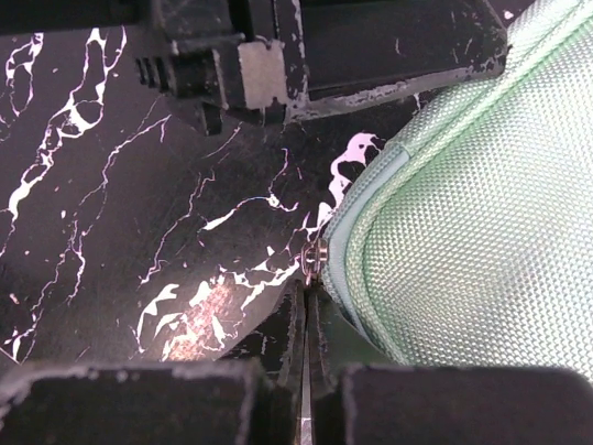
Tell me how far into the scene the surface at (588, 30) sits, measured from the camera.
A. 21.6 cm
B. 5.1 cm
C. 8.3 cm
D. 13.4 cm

D

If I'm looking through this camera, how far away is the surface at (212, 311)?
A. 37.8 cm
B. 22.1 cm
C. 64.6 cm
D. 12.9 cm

B

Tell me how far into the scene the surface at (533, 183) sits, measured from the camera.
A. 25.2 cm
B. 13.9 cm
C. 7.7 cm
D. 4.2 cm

B

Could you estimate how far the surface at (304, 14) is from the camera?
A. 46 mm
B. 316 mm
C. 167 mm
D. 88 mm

D

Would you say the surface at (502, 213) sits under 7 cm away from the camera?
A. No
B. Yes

A

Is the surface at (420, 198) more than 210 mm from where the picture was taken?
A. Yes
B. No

B

